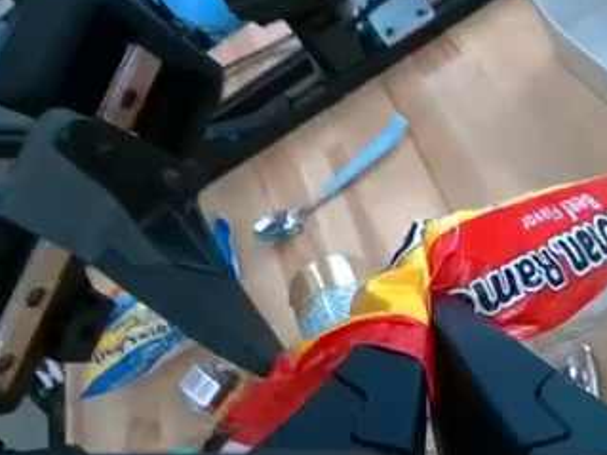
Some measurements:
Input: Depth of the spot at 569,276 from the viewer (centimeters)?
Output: 10.9 cm
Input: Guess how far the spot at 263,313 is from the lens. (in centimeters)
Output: 49.9 cm
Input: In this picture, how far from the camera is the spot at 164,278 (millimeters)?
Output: 149 mm
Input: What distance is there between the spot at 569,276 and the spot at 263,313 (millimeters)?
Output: 402 mm
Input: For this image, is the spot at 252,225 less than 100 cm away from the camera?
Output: yes
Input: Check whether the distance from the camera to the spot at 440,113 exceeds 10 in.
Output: yes
